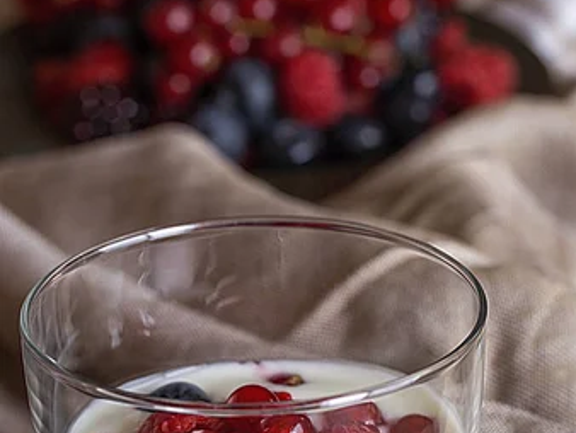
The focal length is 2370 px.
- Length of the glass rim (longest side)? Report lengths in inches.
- 3.3 inches.
